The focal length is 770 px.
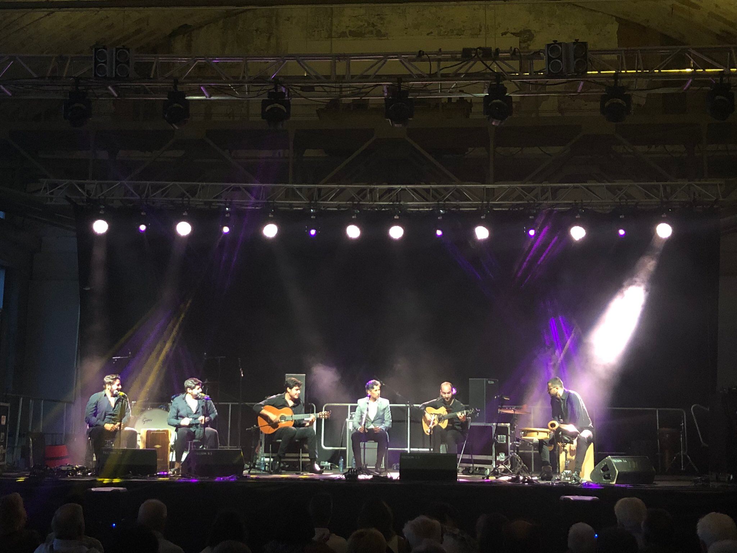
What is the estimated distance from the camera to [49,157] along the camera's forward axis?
1493 centimetres

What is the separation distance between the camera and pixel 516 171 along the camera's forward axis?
1467cm

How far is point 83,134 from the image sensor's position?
1340 centimetres

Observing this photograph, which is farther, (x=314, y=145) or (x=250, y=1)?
(x=314, y=145)

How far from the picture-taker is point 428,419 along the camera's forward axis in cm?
1158

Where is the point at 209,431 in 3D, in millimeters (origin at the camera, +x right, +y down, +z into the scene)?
(-2242, 2191, 10844)

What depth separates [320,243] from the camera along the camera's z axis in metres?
13.2

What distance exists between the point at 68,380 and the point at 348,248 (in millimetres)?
5945

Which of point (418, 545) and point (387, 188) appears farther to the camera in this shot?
point (387, 188)

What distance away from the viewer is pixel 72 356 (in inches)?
571

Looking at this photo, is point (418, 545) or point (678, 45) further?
point (678, 45)

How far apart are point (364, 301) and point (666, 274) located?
16.7ft

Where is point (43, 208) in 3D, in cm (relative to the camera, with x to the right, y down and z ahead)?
(-547, -115, 1291)

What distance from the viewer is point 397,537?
494 cm

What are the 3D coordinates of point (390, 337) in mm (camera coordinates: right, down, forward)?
(383, 1048, 13250)

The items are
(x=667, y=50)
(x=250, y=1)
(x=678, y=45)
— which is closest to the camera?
(x=250, y=1)

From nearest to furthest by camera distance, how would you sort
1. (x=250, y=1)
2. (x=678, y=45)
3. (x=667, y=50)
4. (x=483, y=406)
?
(x=250, y=1)
(x=667, y=50)
(x=483, y=406)
(x=678, y=45)

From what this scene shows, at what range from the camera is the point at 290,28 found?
14945mm

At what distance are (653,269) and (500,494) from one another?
639 centimetres

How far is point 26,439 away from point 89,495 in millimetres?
5161

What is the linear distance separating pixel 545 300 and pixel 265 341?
484cm

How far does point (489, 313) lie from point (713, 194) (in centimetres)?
410

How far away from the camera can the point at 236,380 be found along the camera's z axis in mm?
13141
